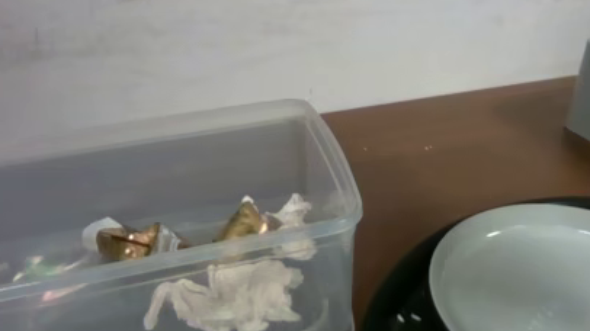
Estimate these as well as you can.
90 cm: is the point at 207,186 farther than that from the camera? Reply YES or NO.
NO
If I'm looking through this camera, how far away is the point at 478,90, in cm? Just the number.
66.1
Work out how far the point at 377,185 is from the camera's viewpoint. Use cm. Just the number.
47.1
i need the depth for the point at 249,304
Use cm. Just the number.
27.2
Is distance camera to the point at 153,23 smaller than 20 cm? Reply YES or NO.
NO
